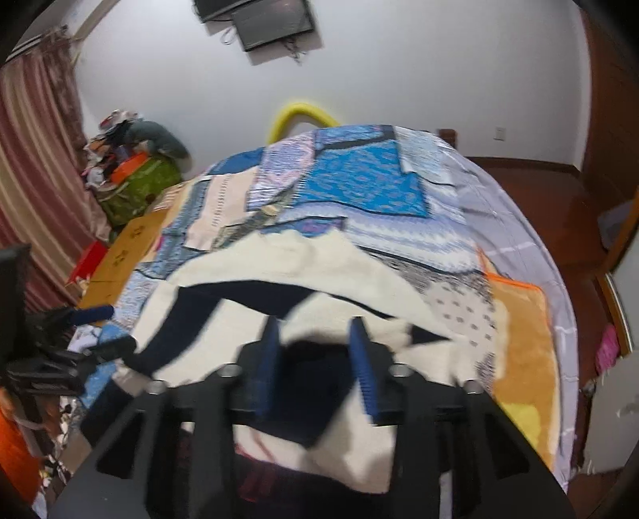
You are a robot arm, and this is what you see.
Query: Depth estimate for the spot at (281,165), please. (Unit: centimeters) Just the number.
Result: 62.5
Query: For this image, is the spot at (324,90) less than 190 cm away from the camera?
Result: yes
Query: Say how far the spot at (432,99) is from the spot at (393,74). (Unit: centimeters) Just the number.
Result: 26.3
